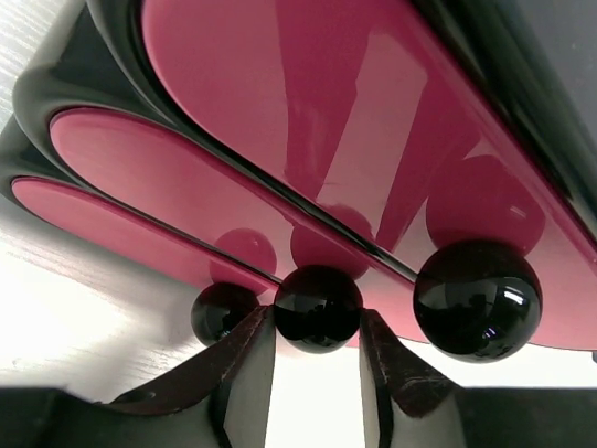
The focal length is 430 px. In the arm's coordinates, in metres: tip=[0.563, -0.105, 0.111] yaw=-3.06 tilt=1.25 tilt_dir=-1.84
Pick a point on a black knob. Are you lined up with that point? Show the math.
Black knob: at (477, 300)
Spot straight below the gripper: (317, 317)
Error right in the picture ≈ -0.011 m (as if seen from straight overhead; perspective puts the point's pixel right of the landing spot)
Error up in the picture ≈ -0.001 m
Picture right, in the arm's axes = (cos(yaw), sin(yaw)) = (cos(-3.06), sin(-3.06)) = (-0.997, -0.082)
Picture up, in the arm's axes = (-sin(yaw), cos(yaw)) = (0.082, -0.997)
Move = error right × picture right + error up × picture up = -0.011 × (-0.997, -0.082) + (-0.001) × (0.082, -0.997) = (0.011, 0.002) m
Goal = tip + move = (0.563, -0.105) + (0.011, 0.002) = (0.574, -0.103) m
Length of the move = √(0.011² + 0.002²) = 0.011 m
Lined up (within 0.02 m)? 0.011 < 0.02, so yes
